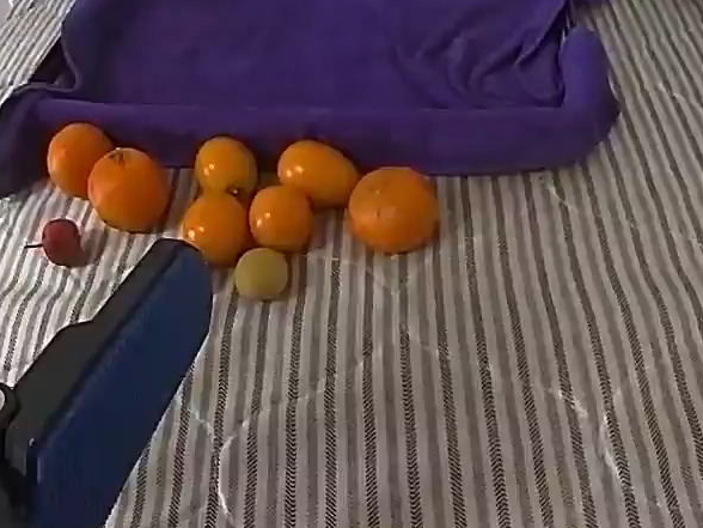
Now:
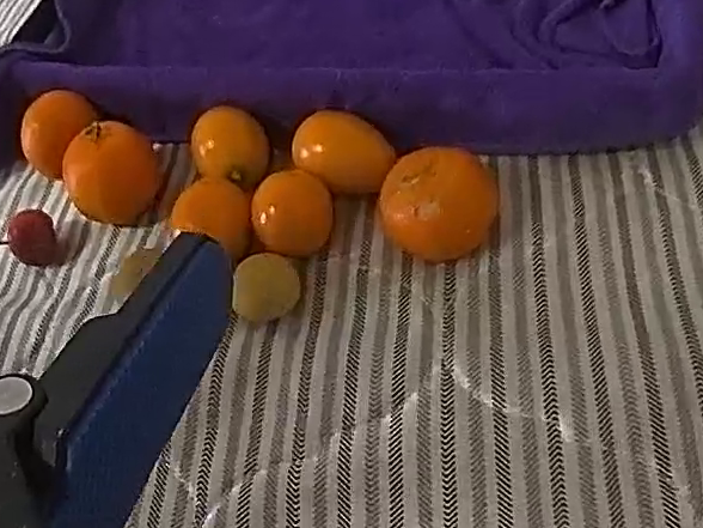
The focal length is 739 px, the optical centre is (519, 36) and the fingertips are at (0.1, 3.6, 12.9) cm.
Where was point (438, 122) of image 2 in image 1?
[391, 150]
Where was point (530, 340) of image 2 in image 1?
[465, 309]
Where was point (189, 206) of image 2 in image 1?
[198, 215]
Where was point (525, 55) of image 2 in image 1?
[457, 99]
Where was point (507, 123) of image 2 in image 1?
[444, 151]
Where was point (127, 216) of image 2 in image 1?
[142, 224]
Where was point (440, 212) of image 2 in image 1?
[398, 214]
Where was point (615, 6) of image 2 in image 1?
[528, 61]
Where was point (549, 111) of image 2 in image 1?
[476, 142]
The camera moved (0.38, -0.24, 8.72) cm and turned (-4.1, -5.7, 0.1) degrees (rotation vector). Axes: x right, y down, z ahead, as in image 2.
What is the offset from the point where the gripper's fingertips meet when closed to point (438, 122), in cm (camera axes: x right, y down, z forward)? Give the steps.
In image 1: (391, 150)
Lens distortion: too large to triangulate
Depth ≈ 28.1 cm
Right of the camera = (x - centre x) · depth / focal length = (438 - 519) · 28.1 / 739 = -3.1 cm
Down from the camera = (y - centre y) · depth / focal length = (122 - 36) · 28.1 / 739 = 3.3 cm
Offset = (right, down, depth) - fingertips = (-3.1, 3.3, 28.1) - (0.1, 3.6, 12.9) = (-3.2, -0.3, 15.2) cm
If I closed now, would that point be between the fingertips? no
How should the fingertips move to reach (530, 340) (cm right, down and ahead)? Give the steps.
In image 1: (465, 309)
Lens distortion: noticeable, but triangulation still works here
Without the rotation = (465, 309) rotated by (4.1, 5.7, -0.1) degrees = (539, 250)
Parallax in y = 250 - 340 = -90 px
Pixels from centre = 250 - 36 = 214 px
Depth = (focal length · move down - pixels from centre · move ahead) / parallax = (739 · (-0.24) - 214 · 8.72) / (-90) = (-177.36 - 1866.08) / (-90) = -2043.44 / (-90) = 22.7 cm
Right of the camera ≈ 0.4 cm
Down from the camera ≈ 10.0 cm
Offset = (right, down, depth) - fingertips = (0.4, 10.0, 22.7) - (0.1, 3.6, 12.9) = (0.3, 6.4, 9.8) cm
If I closed now, would that point be between the fingertips? no
